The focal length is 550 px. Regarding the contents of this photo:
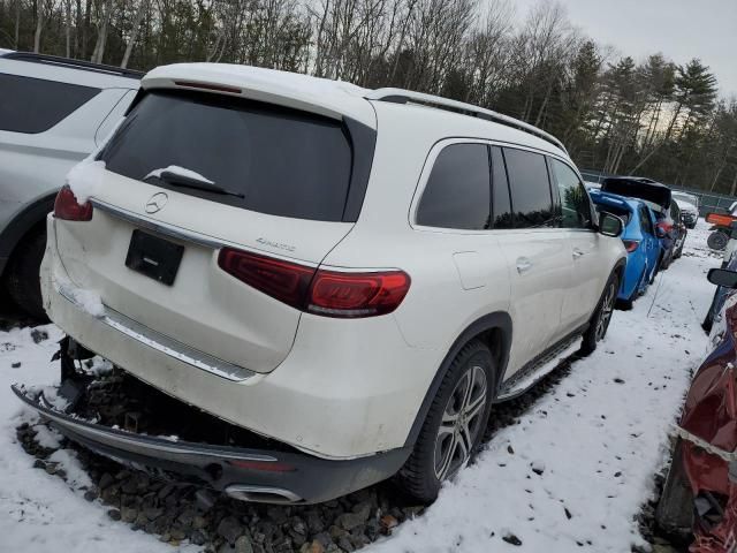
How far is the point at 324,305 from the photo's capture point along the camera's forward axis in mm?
1864

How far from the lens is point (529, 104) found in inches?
1971

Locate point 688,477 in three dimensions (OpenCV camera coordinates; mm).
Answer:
(1496, 941, 2598)

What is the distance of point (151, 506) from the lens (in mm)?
2484

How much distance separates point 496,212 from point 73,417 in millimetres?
2174

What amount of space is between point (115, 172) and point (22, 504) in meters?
1.47

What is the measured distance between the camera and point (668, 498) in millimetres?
2896

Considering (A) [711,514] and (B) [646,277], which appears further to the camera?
(B) [646,277]

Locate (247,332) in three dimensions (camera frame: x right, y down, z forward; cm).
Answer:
(-42, 19, 193)

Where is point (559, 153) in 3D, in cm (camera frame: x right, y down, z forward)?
(138, -89, 402)

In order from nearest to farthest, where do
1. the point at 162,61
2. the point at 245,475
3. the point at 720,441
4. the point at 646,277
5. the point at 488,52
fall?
the point at 245,475 → the point at 720,441 → the point at 646,277 → the point at 162,61 → the point at 488,52

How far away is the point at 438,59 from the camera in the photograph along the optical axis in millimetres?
36344

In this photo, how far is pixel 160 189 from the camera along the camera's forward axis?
7.24 ft

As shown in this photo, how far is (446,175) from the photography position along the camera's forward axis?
246 centimetres

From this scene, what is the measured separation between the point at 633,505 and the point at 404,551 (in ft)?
4.99

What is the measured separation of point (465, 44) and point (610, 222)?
37.5 meters

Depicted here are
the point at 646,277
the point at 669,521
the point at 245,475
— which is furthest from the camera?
the point at 646,277

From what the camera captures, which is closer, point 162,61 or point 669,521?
point 669,521

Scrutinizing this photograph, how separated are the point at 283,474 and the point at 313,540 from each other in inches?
25.5

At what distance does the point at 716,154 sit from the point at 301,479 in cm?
6929

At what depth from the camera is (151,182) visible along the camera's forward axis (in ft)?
7.43

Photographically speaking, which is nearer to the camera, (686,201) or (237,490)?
(237,490)

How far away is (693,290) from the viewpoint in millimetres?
10391
